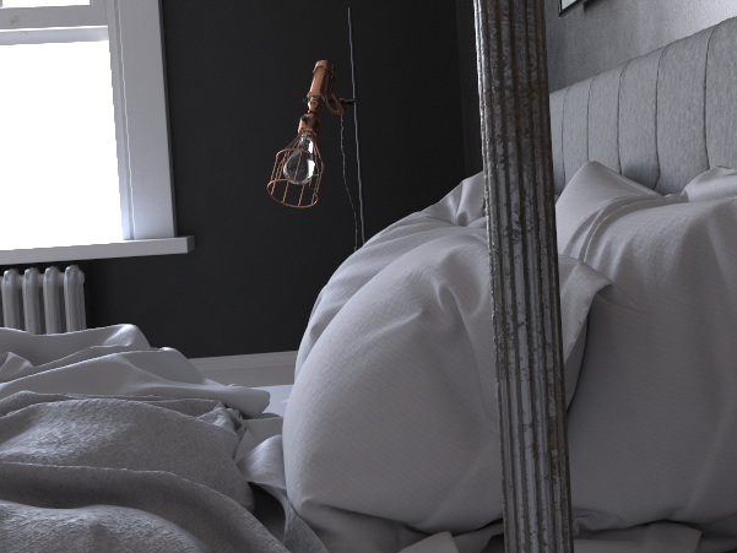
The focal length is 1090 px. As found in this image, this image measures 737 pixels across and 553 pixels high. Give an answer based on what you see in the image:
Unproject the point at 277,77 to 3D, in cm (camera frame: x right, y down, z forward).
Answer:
(-43, -95, 518)

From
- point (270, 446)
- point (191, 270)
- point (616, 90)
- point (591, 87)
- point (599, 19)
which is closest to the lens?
point (270, 446)

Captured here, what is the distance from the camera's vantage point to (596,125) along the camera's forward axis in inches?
86.6

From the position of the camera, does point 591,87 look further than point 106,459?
Yes

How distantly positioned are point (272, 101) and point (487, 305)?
396 cm

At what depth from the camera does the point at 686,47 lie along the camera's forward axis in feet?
5.58

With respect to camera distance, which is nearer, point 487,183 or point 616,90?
point 487,183

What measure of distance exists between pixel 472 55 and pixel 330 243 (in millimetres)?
1143

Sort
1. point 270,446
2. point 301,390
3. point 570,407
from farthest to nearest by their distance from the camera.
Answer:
point 270,446 → point 301,390 → point 570,407

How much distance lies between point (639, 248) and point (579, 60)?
1.64 metres

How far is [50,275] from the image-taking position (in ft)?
15.9

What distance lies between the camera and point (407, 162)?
17.2 ft

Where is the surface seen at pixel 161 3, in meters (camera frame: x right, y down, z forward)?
(-0.97, -1.28, 5.09)

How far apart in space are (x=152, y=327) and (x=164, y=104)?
1.06m

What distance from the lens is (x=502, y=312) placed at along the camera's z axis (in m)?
0.52

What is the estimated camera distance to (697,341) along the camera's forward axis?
1.35 metres

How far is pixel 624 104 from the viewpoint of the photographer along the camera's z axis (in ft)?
6.59

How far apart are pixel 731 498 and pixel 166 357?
1305 millimetres

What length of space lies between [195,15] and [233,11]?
18cm

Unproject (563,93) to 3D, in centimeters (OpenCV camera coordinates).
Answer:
(46, -43, 255)

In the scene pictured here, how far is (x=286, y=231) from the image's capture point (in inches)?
206

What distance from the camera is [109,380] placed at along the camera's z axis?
2.16 m

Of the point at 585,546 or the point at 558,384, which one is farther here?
the point at 585,546
